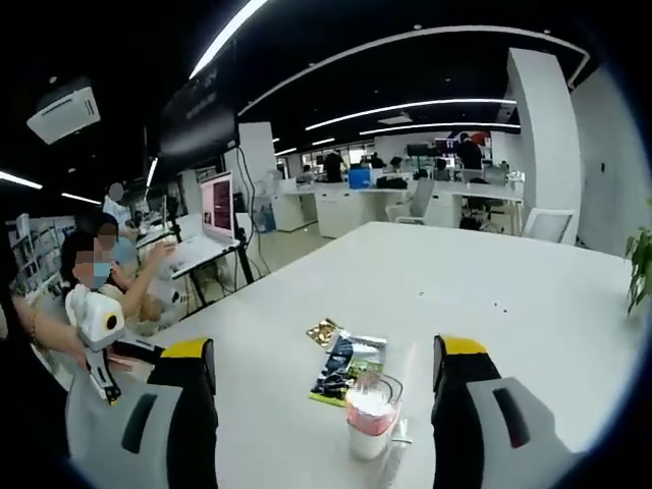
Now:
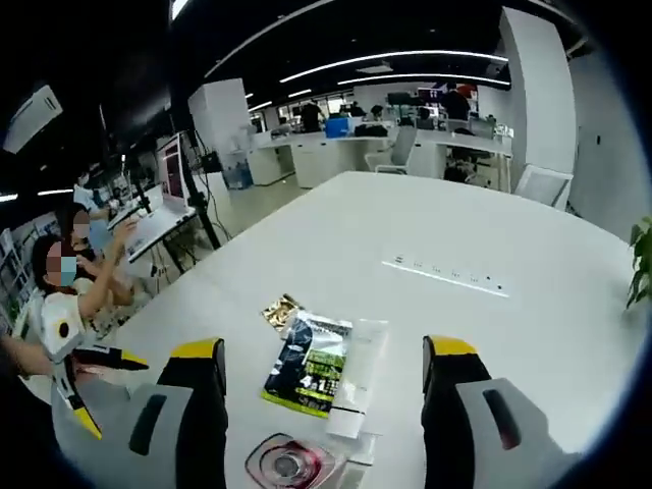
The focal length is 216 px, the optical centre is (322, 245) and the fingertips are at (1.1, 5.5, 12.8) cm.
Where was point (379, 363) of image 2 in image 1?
[409, 368]
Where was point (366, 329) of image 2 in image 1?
[398, 344]
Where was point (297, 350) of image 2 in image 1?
[341, 360]
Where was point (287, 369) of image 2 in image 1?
[333, 374]
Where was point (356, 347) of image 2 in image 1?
[390, 357]
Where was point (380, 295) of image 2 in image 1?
[408, 319]
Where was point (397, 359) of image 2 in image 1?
[424, 364]
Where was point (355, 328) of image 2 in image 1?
[388, 343]
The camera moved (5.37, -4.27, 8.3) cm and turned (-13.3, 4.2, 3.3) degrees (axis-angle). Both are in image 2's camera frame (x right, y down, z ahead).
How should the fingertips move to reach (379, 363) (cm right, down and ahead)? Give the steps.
Same point in image 1: (409, 368)
Lens distortion: too large to triangulate
Estimated depth ≈ 26.3 cm
Right of the camera ≈ 7.9 cm
Down from the camera ≈ 16.7 cm
From the fingertips = (right, down, depth) - fingertips = (7.9, 16.7, 26.3) - (1.1, 5.5, 12.8) = (6.8, 11.2, 13.5) cm
If I closed now, would that point be between the fingertips? no
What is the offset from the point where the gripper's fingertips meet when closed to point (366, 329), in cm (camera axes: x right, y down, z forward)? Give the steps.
Same point in image 1: (398, 344)
Lens distortion: too large to triangulate
Estimated depth ≈ 31.4 cm
Right of the camera ≈ 6.8 cm
Down from the camera ≈ 13.1 cm
From the fingertips = (right, down, depth) - fingertips = (6.8, 13.1, 31.4) - (1.1, 5.5, 12.8) = (5.7, 7.6, 18.6) cm
If I closed now, would that point be between the fingertips? no
